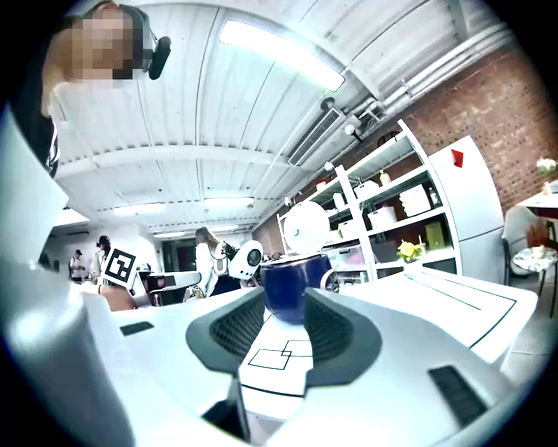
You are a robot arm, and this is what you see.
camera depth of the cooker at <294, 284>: 0.37 meters
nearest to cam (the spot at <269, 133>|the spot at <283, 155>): the spot at <269, 133>
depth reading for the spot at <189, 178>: 2.31 meters
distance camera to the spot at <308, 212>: 0.64 meters
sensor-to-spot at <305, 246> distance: 0.64 meters
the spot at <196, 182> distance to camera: 2.52 meters
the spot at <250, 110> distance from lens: 1.39 meters
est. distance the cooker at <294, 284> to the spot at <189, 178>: 2.98 meters
